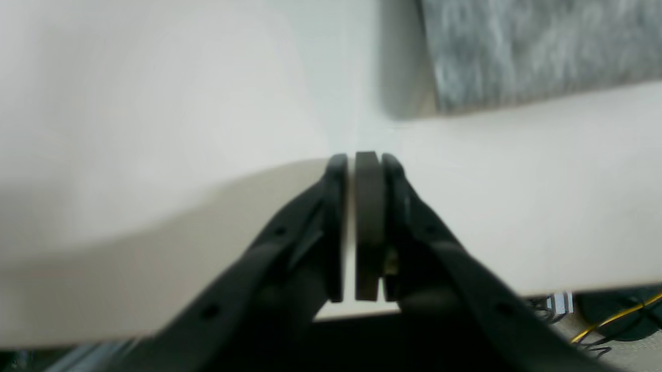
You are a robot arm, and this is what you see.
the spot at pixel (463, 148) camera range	0.116 m.
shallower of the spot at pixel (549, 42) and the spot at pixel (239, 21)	The spot at pixel (549, 42).
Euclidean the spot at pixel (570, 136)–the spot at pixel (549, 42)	0.031 m.
